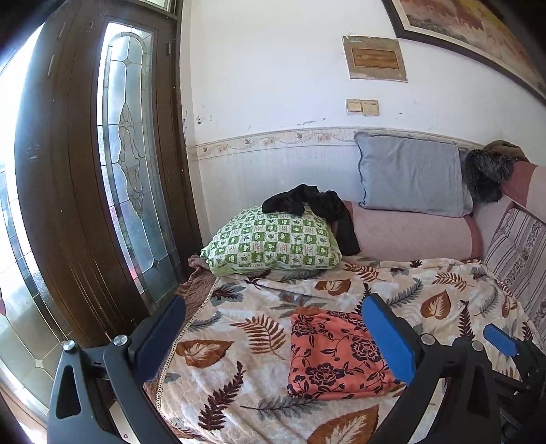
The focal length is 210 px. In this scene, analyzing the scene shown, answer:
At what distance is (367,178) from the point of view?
87.9cm

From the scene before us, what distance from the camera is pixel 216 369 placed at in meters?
0.425

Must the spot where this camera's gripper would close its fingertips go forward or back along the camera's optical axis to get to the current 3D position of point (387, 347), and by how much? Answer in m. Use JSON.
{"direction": "back", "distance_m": 0.054}

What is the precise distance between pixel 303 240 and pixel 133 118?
996 mm

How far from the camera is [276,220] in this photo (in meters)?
0.819

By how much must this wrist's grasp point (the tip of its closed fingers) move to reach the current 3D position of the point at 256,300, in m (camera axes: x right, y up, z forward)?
(-0.052, -0.185, 0.549)

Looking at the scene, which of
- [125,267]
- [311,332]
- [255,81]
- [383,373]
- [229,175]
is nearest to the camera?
[383,373]

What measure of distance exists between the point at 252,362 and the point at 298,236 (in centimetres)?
46.5

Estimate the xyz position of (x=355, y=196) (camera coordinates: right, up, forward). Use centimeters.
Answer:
(44.4, 20.5, 103.5)

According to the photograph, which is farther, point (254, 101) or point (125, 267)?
point (254, 101)

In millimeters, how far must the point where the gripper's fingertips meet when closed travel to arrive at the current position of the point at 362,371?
383

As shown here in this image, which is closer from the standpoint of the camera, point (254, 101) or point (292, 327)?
point (292, 327)

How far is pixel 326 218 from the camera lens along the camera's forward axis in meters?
0.892

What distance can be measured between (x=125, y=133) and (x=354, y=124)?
1.130 metres

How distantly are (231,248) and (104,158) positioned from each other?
0.703 m

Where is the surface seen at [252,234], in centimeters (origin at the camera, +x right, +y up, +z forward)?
(-7.3, 0.2, 78.1)

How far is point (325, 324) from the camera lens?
51.5 cm

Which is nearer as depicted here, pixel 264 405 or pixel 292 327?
pixel 264 405

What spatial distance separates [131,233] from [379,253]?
1136 millimetres

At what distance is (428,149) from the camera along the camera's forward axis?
2.426ft

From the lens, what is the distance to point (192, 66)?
0.983 meters

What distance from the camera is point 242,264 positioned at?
0.754m

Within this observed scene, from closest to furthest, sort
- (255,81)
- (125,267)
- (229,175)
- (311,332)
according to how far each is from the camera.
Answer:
1. (311,332)
2. (125,267)
3. (255,81)
4. (229,175)

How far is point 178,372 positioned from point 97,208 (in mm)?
710

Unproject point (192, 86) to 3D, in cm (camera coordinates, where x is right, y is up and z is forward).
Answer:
(-51.7, 97.1, 104.7)

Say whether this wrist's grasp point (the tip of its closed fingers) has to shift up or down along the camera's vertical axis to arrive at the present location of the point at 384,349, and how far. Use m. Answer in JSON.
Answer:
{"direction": "down", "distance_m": 0.020}

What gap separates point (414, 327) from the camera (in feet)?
1.561
